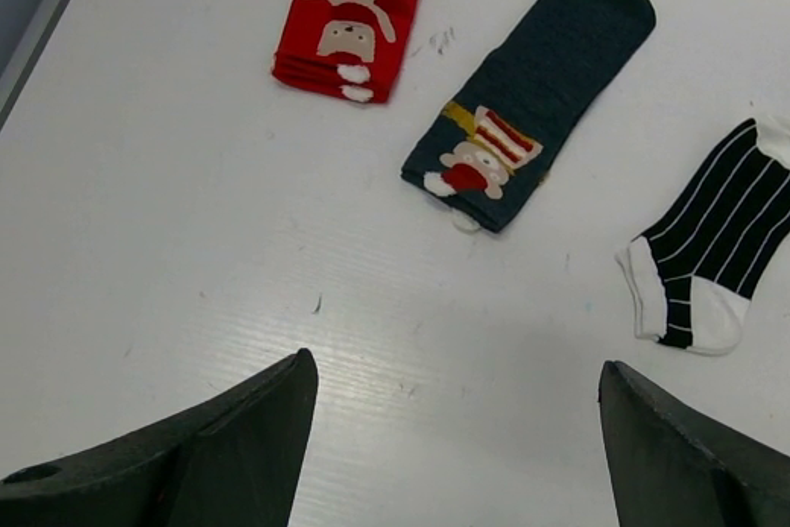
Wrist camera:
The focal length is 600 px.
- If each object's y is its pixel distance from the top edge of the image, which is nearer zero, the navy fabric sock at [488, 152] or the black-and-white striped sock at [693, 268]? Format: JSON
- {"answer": "the navy fabric sock"}
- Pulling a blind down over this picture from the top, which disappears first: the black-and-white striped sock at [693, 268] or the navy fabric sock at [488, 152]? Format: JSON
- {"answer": "the navy fabric sock"}
